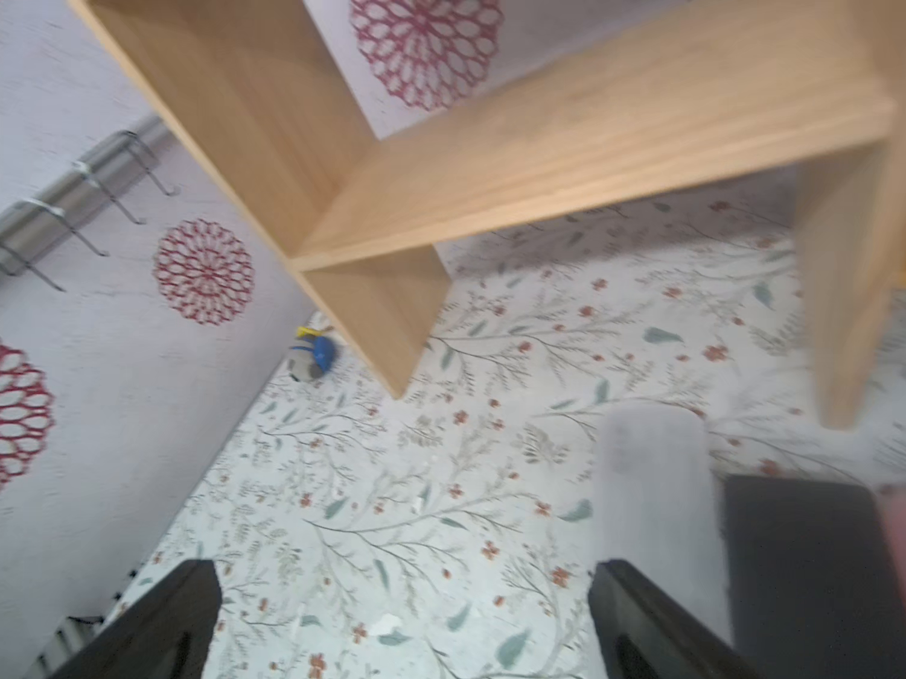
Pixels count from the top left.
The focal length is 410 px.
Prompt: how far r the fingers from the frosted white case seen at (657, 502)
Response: ~28.2 cm.

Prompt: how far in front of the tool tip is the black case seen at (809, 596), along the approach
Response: ~8.0 cm.

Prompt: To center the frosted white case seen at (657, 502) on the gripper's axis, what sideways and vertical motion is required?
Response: Right by 18.6 cm / down by 13.8 cm.

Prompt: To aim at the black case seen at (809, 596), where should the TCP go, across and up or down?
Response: Right by 21.8 cm / down by 11.9 cm.

